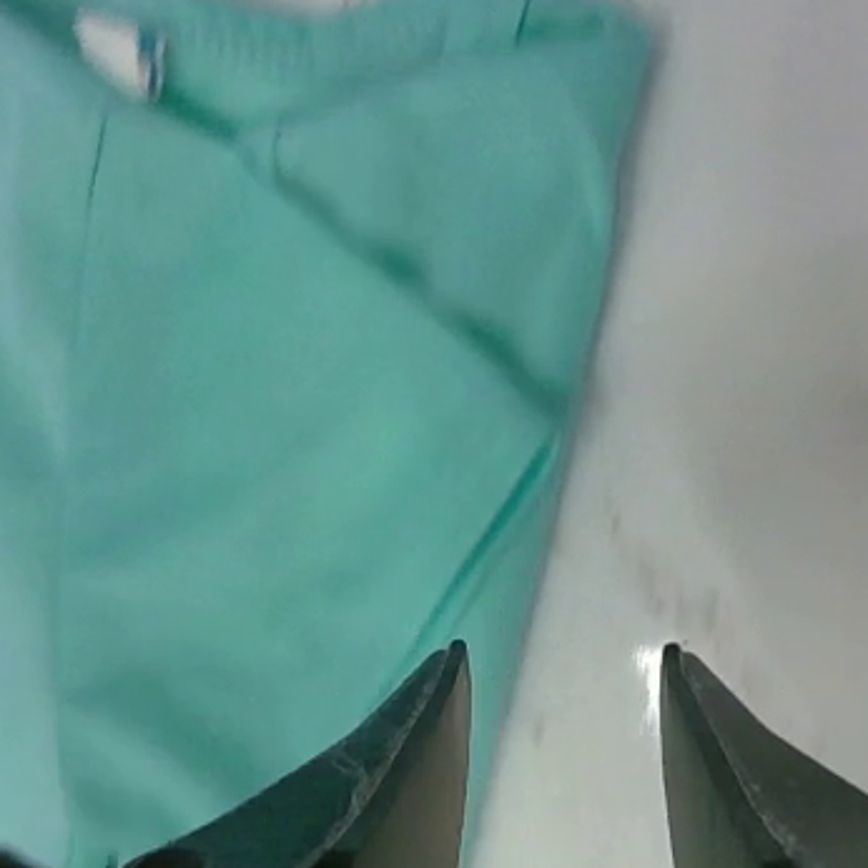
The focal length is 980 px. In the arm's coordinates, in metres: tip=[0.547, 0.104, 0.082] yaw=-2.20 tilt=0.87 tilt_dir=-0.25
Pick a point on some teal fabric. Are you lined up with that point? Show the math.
Teal fabric: at (224, 352)
Going straight down, the gripper lands at: (687, 611)
Error right in the image ≈ -0.110 m
Error up in the image ≈ 0.058 m
Image right, in the arm's axes = (cos(yaw), sin(yaw)) = (cos(-2.20), sin(-2.20)) = (-0.589, -0.808)
Image up, in the arm's axes = (-sin(yaw), cos(yaw)) = (0.808, -0.589)
Move = error right · image right + error up · image up = -0.110 · (-0.589, -0.808) + 0.058 · (0.808, -0.589) = (0.112, 0.055) m
Target = tip + move = (0.547, 0.104) + (0.112, 0.055) = (0.659, 0.159) m
Distance to move = √(0.112² + 0.055²) = 0.125 m
Lined up (within 0.02 m)? 0.125 ≥ 0.02, so no
